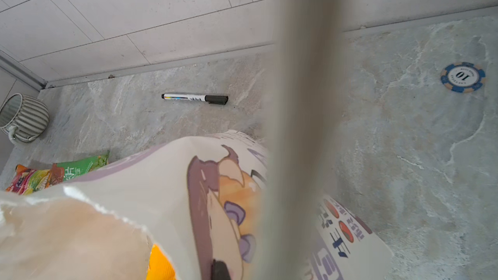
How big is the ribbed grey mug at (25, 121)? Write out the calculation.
True span: about 11.6 cm
Edges: (7, 100), (38, 135)
Span in the image = sqrt((38 - 7)^2 + (135 - 100)^2) = 47 px
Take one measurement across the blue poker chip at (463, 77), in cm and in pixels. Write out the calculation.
True span: about 3.8 cm
Edges: (463, 62), (463, 92)
Span in the image = 92 - 62 = 30 px
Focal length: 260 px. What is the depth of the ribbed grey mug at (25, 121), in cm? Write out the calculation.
Depth = focal length * true span / span in the image = 260 * 11.6 / 47 = 64.2 cm
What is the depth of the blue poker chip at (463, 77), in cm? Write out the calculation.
Depth = focal length * true span / span in the image = 260 * 3.8 / 30 = 32.9 cm
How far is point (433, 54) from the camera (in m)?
0.34
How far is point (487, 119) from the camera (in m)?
0.29
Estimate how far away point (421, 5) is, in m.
0.38
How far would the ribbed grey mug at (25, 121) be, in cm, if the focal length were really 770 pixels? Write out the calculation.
Depth = focal length * true span / span in the image = 770 * 11.6 / 47 = 190.0 cm
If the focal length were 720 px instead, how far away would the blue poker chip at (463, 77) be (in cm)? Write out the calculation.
Depth = focal length * true span / span in the image = 720 * 3.8 / 30 = 91.2 cm
